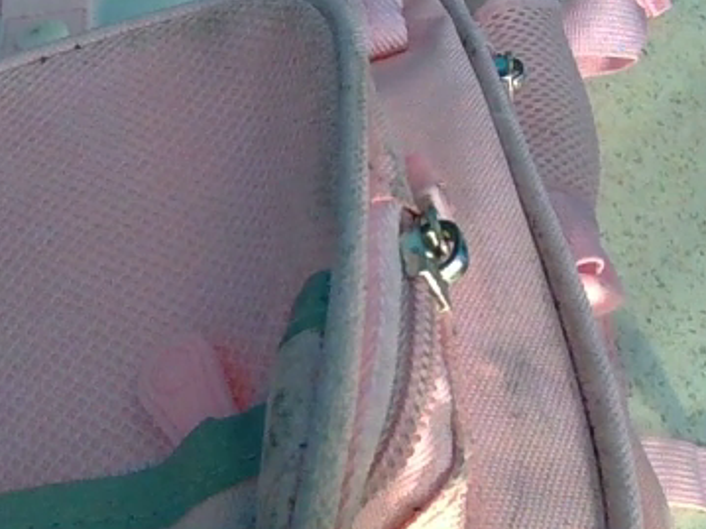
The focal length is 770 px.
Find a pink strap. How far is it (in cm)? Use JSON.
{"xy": [697, 474], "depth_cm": 30.2}
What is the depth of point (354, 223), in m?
0.10
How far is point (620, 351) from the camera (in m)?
0.31
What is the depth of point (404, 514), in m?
0.09
